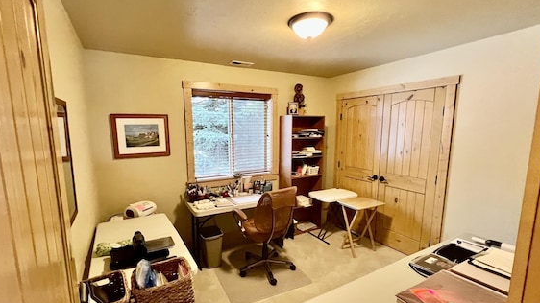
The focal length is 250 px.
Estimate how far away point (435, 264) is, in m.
1.394
